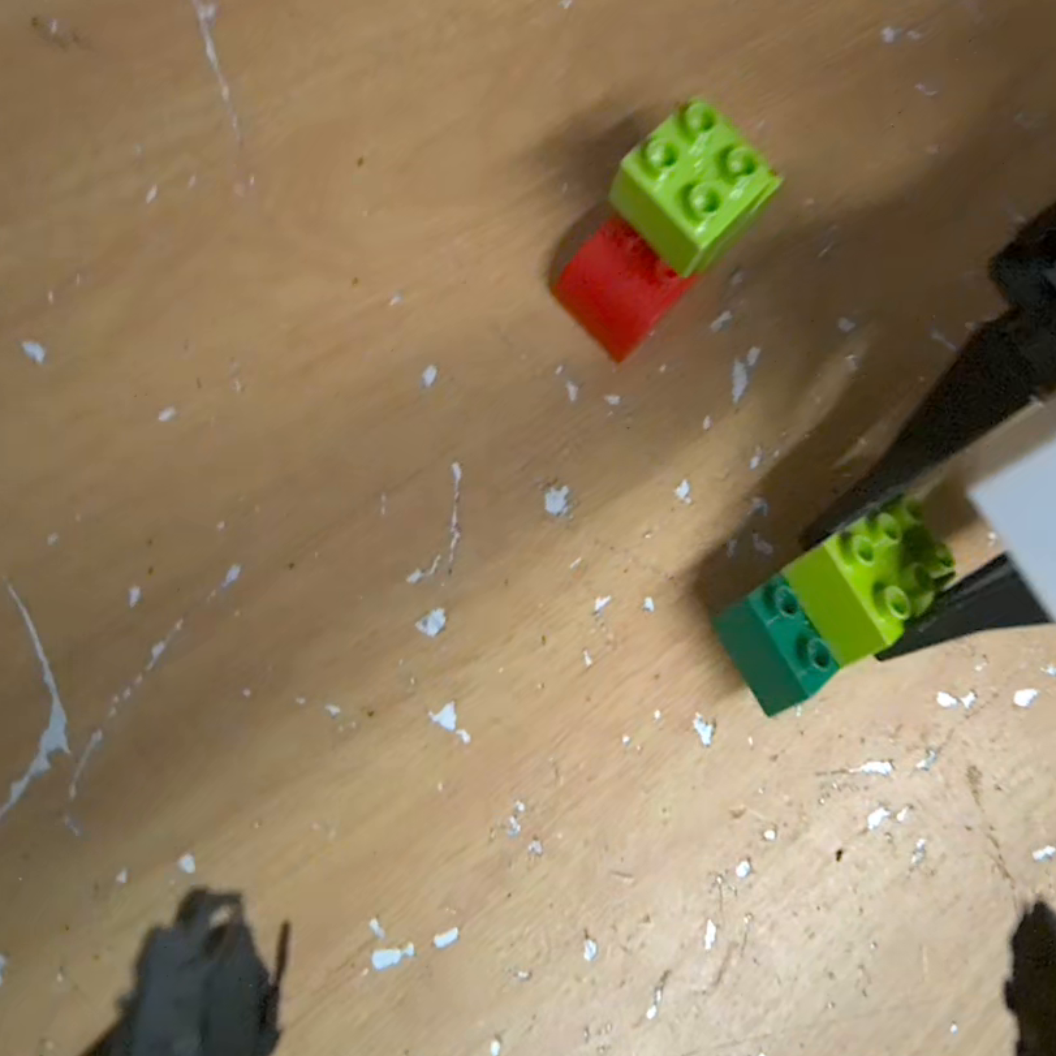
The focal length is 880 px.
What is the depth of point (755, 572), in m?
0.282
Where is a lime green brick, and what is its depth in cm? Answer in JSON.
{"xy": [690, 192], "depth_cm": 23.4}
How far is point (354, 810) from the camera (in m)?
0.241
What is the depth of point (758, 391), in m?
0.295
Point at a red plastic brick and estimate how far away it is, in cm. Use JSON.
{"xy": [621, 289], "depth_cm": 27.0}
